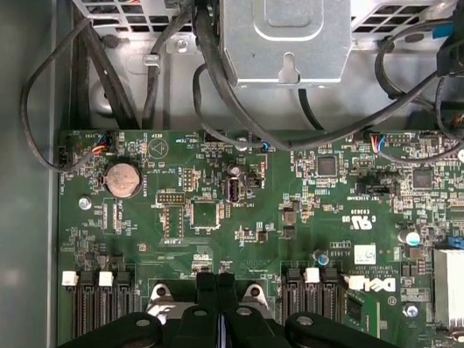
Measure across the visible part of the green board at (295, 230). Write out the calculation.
Real span ≈ 22.7 cm
Opposite edges: (59, 194), (432, 251)
Span in pixels = √((432 - 59)² + (251 - 194)²) = 377 px
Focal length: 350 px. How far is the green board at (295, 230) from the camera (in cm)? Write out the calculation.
Distance = focal length · real span / span in pixels = 350 · 22.7 / 377 = 21.1 cm
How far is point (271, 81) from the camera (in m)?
0.130
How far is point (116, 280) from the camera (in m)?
0.201
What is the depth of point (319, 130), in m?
0.212
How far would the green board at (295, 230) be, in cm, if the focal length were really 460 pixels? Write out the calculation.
Distance = focal length · real span / span in pixels = 460 · 22.7 / 377 = 27.7 cm
